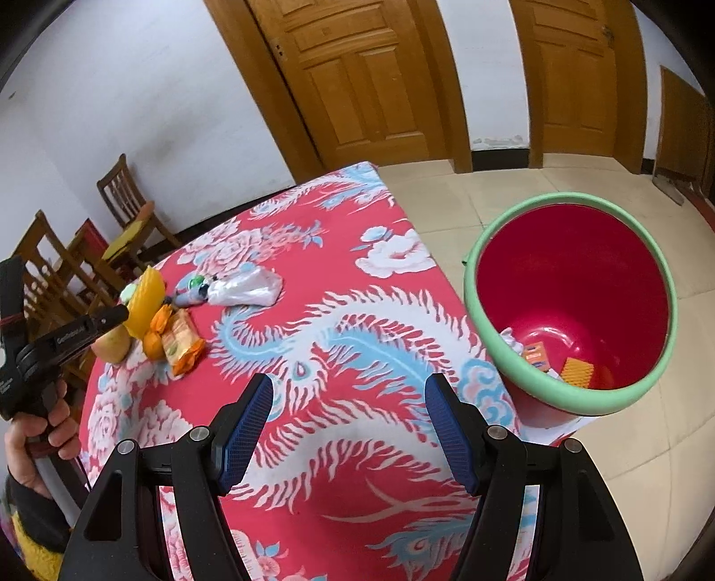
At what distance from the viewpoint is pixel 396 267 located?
22.8cm

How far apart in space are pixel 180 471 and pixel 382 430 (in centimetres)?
12.0

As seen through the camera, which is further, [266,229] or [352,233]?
[266,229]

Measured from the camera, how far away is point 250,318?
249 mm

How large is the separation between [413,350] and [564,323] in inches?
14.35

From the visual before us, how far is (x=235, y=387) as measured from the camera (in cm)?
20.6

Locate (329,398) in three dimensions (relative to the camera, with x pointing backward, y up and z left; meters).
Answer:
(-0.175, -0.061, 0.015)

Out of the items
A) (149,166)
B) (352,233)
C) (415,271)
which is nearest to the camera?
(415,271)

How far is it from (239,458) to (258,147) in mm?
1581

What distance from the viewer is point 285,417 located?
0.176 meters

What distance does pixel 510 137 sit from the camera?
1058mm

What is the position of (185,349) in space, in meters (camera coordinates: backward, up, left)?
(-0.226, -0.041, 0.157)

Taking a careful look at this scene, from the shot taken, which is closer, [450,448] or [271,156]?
[450,448]

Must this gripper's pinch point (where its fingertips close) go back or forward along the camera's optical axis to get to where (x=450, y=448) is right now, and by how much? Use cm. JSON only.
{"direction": "back", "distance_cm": 4.6}

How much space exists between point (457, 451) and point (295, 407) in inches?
5.03

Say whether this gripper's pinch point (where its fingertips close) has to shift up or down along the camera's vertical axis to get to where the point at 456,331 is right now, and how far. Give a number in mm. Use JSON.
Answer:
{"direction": "up", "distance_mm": 20}

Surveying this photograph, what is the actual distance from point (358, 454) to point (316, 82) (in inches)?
66.62

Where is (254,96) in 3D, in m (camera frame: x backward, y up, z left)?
(-1.024, 1.048, 0.485)

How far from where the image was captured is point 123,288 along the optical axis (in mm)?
1054

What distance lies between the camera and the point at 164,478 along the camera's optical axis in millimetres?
56

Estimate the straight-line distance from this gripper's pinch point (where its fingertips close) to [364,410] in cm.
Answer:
4.4

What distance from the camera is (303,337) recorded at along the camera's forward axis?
0.701ft

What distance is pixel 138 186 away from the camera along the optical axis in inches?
55.28

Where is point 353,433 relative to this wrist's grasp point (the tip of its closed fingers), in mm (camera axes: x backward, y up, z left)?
(-26, -41, 0)

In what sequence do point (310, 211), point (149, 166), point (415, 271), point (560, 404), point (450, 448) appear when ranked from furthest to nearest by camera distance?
point (149, 166) > point (310, 211) > point (415, 271) > point (560, 404) > point (450, 448)

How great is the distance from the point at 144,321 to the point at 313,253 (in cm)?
20.5

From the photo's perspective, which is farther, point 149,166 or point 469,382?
point 149,166
